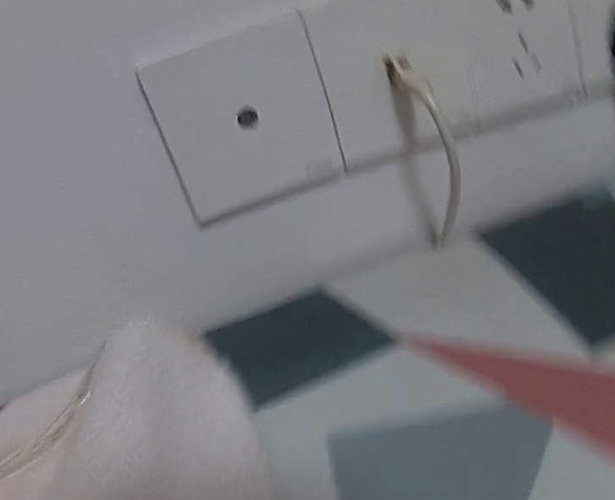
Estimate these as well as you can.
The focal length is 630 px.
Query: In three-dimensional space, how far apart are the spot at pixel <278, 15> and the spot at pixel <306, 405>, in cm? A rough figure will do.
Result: Estimated: 17 cm.
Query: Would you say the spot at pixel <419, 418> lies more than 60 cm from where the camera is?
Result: No.
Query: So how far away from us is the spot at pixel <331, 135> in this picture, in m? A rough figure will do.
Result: Maybe 0.31 m.
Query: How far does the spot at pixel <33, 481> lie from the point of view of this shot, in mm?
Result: Roughly 247 mm from the viewpoint.
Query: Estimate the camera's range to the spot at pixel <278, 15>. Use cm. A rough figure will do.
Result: 28 cm.
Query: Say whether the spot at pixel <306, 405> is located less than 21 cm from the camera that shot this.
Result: No.
